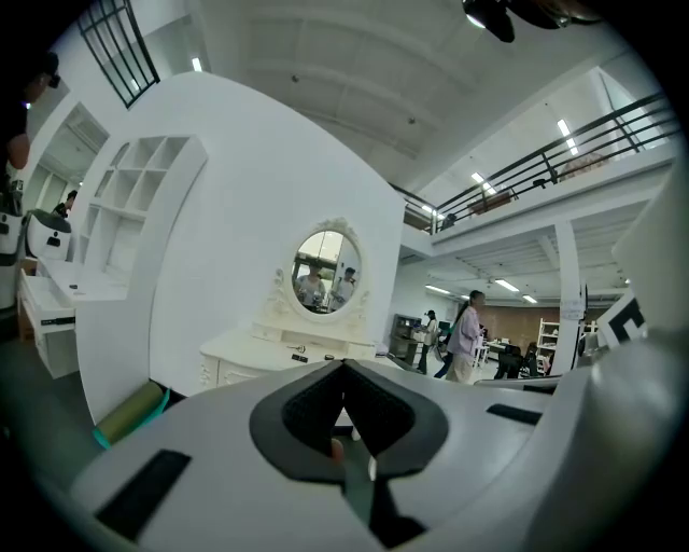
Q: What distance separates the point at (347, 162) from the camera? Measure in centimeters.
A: About 117.3 cm.
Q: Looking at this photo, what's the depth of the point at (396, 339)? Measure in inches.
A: About 152.0 in.
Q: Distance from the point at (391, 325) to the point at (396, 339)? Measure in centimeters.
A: About 38.0 cm.
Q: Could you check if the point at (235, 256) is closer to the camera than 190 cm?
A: Yes.
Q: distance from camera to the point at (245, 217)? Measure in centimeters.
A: About 95.9 cm.
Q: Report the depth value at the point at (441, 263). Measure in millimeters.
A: About 3582 mm.
